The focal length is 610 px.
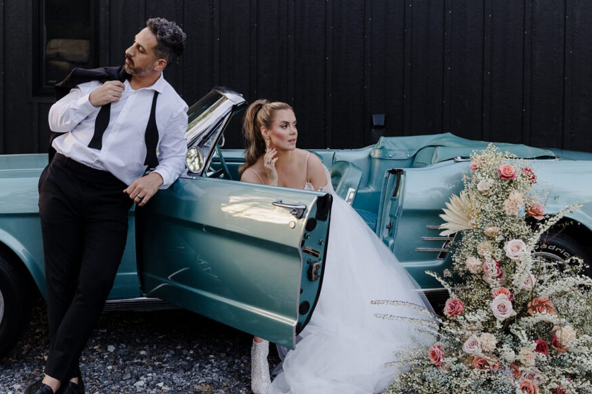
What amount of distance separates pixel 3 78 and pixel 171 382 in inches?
163

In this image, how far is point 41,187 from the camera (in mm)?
2712

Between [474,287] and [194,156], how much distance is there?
1598 mm

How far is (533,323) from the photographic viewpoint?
288 cm

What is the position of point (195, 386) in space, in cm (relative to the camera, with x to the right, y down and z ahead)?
(-49, 92, 299)

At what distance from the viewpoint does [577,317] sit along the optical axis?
121 inches

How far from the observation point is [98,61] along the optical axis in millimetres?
5935

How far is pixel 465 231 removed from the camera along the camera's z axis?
129 inches

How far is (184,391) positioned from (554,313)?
5.94 feet

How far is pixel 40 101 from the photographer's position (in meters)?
5.92

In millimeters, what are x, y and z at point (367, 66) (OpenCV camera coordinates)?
(716, -1306, 6151)

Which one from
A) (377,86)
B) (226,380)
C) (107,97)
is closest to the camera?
(107,97)

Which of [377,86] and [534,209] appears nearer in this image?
[534,209]

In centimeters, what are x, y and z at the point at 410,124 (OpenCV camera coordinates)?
(116, -73, 621)

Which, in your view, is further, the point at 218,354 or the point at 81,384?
the point at 218,354

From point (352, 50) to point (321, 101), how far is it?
0.60 m

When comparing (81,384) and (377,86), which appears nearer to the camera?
(81,384)

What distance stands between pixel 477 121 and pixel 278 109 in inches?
137

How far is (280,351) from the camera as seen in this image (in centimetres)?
303

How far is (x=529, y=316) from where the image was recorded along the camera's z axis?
116 inches

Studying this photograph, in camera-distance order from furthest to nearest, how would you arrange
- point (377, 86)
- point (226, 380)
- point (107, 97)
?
point (377, 86), point (226, 380), point (107, 97)

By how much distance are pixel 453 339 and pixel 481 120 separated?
149 inches

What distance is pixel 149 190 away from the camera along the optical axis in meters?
2.62
